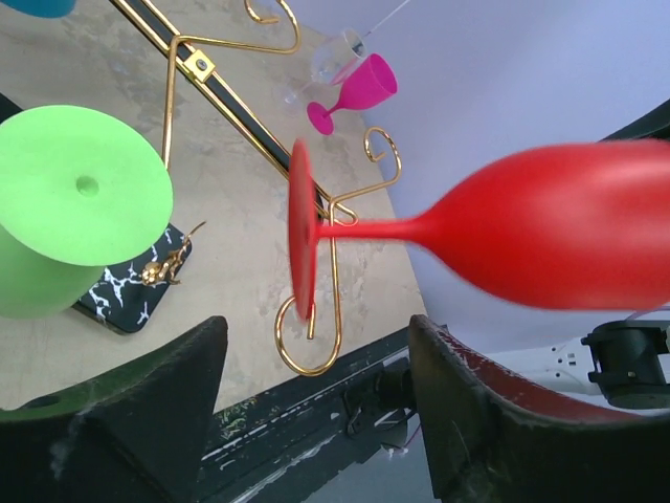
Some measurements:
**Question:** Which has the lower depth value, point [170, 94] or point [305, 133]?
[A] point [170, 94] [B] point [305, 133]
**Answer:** [A]

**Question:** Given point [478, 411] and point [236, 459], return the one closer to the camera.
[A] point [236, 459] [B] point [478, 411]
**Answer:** [B]

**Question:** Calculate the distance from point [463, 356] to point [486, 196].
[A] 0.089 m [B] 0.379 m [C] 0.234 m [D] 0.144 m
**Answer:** [A]

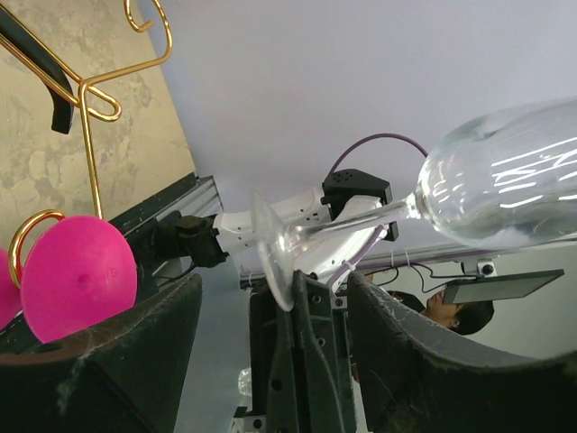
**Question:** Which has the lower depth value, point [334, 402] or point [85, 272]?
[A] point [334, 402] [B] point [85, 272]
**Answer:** [B]

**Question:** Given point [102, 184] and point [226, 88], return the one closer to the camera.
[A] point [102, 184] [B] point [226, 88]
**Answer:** [A]

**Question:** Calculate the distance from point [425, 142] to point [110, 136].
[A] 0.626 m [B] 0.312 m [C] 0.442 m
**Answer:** [A]

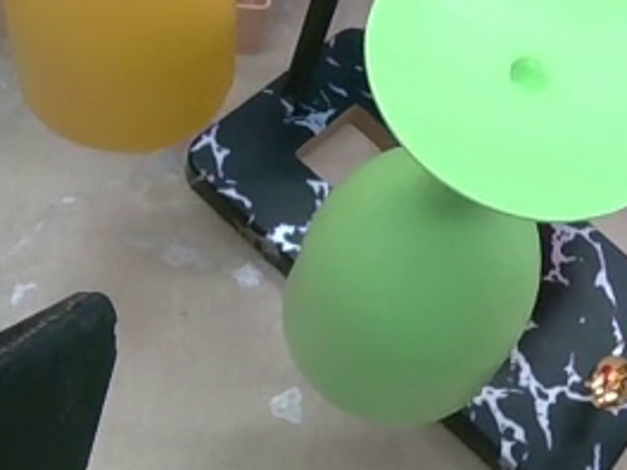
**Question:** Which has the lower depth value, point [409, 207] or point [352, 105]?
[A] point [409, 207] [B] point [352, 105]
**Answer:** [A]

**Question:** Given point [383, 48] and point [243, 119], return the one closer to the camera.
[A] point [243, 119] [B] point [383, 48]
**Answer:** [B]

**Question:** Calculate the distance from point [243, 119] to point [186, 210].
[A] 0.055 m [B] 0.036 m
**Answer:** [A]

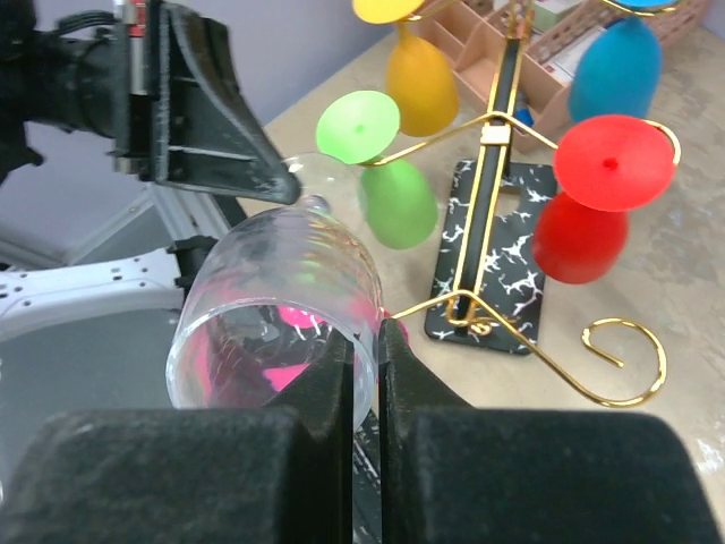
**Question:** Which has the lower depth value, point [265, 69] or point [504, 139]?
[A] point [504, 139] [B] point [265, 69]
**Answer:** [A]

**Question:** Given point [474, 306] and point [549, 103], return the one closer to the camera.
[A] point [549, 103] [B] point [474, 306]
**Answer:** [B]

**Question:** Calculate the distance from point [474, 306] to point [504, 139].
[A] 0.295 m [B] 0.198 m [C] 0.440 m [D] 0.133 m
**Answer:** [D]

